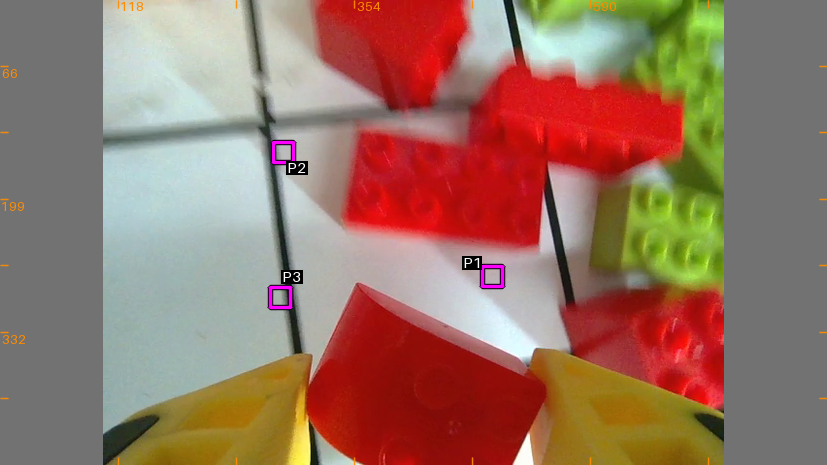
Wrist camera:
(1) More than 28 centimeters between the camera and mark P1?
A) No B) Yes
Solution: A) No
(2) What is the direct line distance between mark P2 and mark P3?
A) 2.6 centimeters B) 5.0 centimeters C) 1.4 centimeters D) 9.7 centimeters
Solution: B) 5.0 centimeters
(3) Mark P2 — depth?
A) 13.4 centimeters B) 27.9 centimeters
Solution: A) 13.4 centimeters
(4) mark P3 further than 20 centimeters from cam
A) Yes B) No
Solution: B) No
